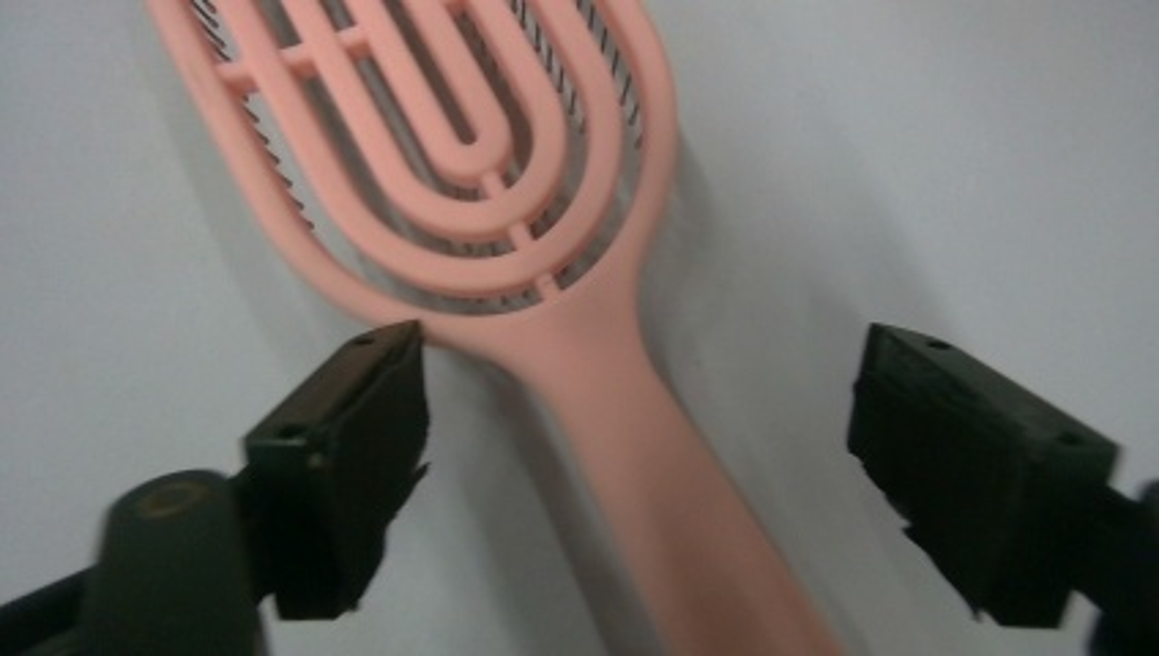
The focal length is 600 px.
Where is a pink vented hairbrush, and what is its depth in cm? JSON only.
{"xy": [466, 116], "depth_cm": 10.3}
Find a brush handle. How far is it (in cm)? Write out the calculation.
Location: (723, 594)
Edge pixels: (613, 529), (718, 465)
Apparent size = √((718 − 613)² + (529 − 465)²) = 123 px
Actual size ≈ 2.1 cm
Distance = focal length × actual size / apparent size = 600 × 2.1 / 123 = 10.2 cm
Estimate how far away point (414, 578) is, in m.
0.122
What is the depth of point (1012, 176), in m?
0.145
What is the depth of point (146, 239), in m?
0.126
